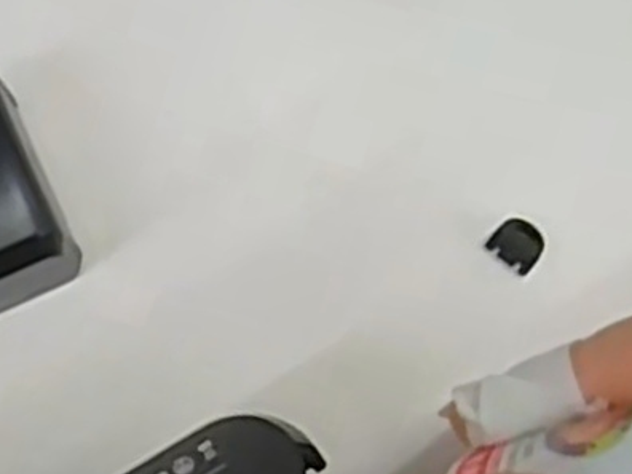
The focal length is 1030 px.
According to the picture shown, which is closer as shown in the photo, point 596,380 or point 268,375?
point 596,380

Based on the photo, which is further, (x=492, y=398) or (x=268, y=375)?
(x=268, y=375)

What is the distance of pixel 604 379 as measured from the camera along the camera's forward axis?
14.8cm

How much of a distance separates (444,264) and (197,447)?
2.72 inches

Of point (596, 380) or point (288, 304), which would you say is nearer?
point (596, 380)

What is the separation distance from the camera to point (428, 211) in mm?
212

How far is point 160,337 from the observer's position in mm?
203

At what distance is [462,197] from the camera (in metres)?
0.21

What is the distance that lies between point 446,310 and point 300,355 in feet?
0.10

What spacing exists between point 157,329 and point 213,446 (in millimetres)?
45

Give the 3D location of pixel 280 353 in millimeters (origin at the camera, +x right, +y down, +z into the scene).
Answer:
(-7, 23, 203)

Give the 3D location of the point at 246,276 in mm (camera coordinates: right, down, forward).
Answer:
(-14, 8, 208)

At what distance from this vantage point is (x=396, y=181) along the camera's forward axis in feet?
0.70

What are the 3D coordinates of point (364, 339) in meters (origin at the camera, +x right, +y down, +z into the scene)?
(0.010, 0.020, 0.204)

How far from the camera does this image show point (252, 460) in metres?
0.16

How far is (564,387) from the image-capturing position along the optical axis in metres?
0.15

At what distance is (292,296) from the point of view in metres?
0.21

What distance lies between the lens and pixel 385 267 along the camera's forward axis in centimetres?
20.9

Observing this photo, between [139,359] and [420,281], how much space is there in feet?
0.19

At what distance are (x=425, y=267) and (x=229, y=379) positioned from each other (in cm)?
4.5

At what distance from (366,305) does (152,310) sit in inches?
1.67
